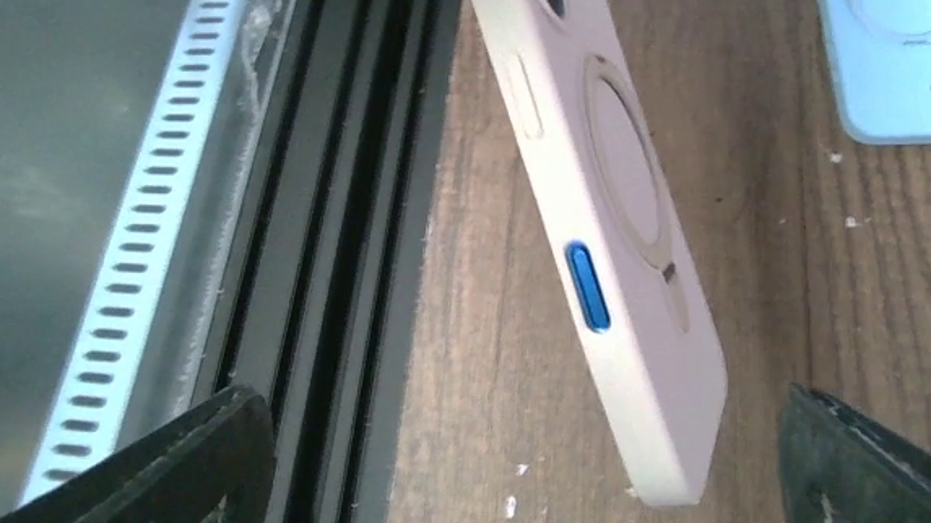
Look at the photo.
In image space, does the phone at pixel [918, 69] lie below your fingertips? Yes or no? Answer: no
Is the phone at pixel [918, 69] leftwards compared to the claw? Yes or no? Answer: no
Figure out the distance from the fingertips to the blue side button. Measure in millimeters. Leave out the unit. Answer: 42
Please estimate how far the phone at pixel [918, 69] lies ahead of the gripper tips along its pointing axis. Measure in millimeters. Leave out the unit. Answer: 233
